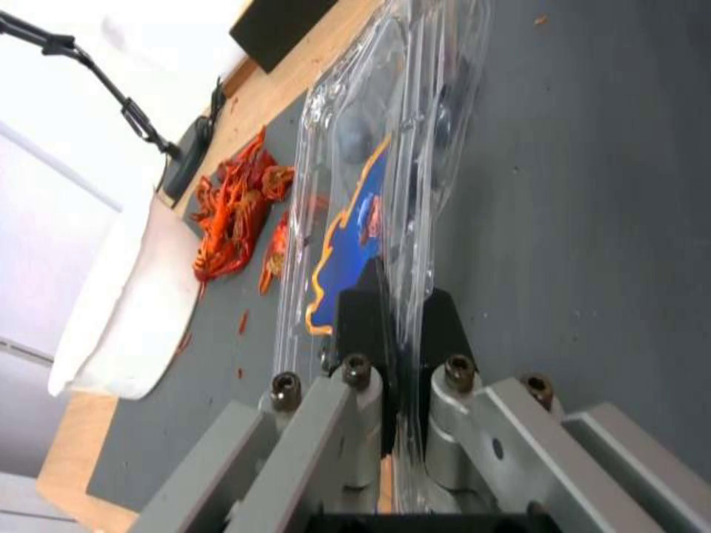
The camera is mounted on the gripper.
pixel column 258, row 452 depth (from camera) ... 0.076 metres.
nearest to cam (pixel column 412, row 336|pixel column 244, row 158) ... Pixel column 412, row 336.
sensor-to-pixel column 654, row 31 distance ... 0.184 metres.
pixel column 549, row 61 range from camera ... 0.222 metres.
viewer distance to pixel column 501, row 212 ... 0.208 metres.
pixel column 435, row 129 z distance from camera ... 0.120 metres.
